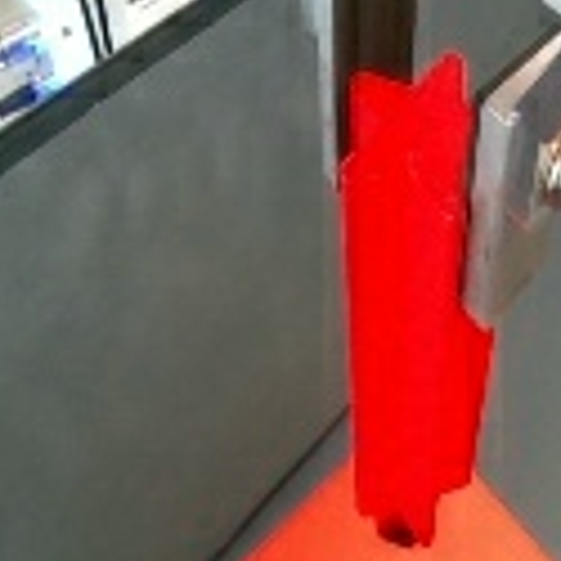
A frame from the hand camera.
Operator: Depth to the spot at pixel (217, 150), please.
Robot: From where the picture was taken, the spot at pixel (217, 150) is about 45.5 cm away.
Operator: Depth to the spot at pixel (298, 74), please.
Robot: From where the picture was taken, the spot at pixel (298, 74) is about 48.1 cm away.
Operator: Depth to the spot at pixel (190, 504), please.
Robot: From where the picture was taken, the spot at pixel (190, 504) is about 43.2 cm away.
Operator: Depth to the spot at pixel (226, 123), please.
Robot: From where the picture was taken, the spot at pixel (226, 123) is about 45.8 cm away.
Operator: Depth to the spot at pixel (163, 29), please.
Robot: From where the picture was taken, the spot at pixel (163, 29) is about 47.5 cm away.
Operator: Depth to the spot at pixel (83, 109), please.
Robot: From where the picture was taken, the spot at pixel (83, 109) is about 42.7 cm away.
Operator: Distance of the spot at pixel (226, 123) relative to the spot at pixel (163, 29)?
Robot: Between the spot at pixel (163, 29) and the spot at pixel (226, 123), the distance is 6.4 cm.
